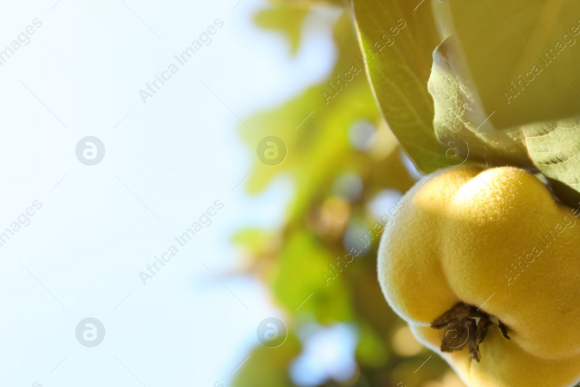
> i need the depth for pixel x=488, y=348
roughly 0.273 meters
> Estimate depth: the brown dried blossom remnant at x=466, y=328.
roughly 0.269 meters
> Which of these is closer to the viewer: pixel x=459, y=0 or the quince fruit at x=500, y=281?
pixel x=459, y=0
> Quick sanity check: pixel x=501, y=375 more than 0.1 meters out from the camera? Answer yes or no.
yes
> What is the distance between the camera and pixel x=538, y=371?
roughly 0.257 meters
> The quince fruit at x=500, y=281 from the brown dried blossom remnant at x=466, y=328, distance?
roughly 0.042 meters
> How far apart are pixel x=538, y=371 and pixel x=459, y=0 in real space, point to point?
roughly 0.131 meters
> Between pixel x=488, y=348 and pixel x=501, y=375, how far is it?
roughly 0.012 meters
